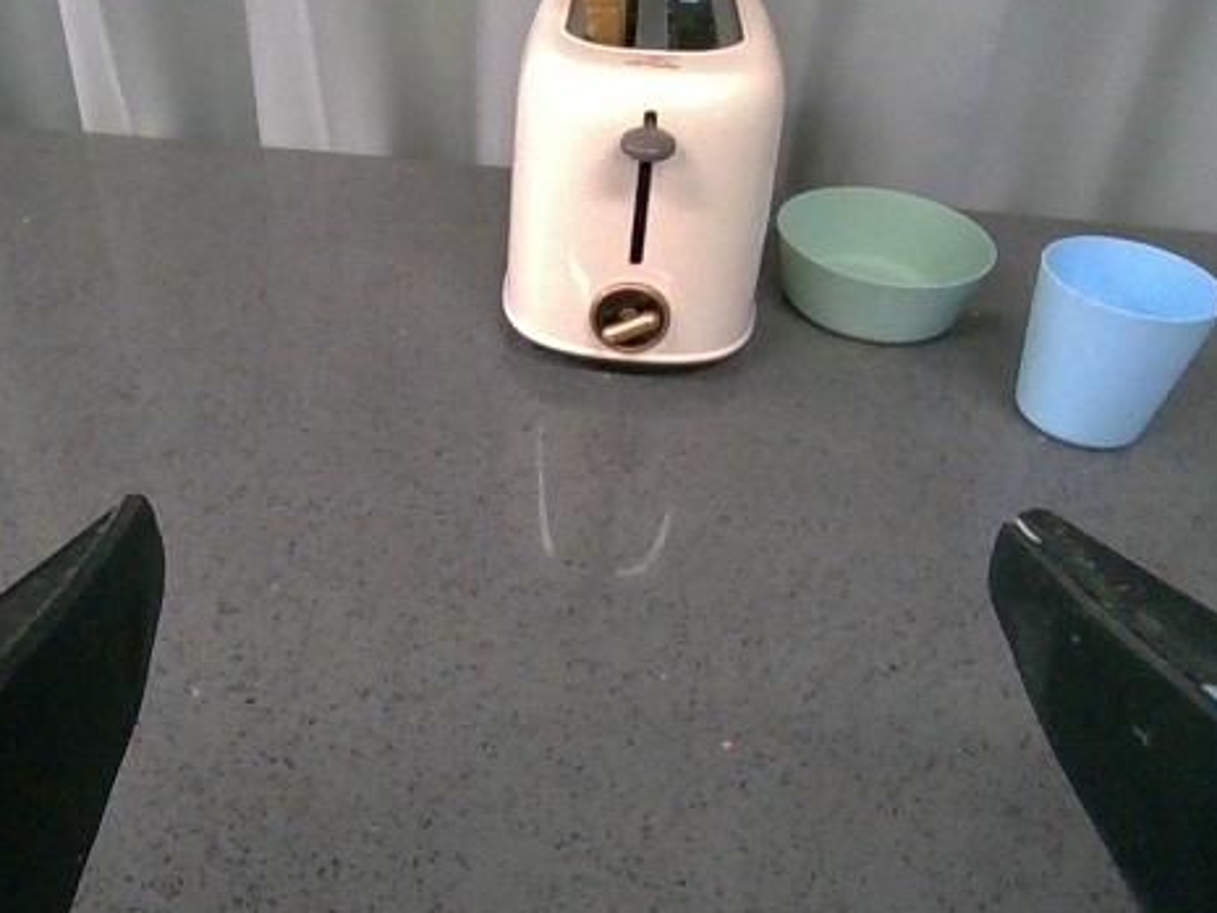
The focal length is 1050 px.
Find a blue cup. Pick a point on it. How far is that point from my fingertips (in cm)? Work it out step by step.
Where the fingertips would meet: at (567, 540), depth ≈ 10.2 cm
Blue cup: at (1113, 336), depth ≈ 46.5 cm
Forward = object depth − fingertip depth = 46.5 − 10.2 = 36.3 cm
Right of the fingertips ≈ 27.7 cm
Down from the fingertips ≈ -1.4 cm
Straight-line distance = √(forward² + right² + down²) = √(36.3² + 27.7² + (-1.4)²) = 45.7 cm
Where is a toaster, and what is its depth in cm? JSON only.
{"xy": [645, 166], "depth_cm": 47.0}
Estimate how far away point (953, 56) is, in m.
0.656
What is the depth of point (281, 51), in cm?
74.5
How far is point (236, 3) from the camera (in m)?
0.748
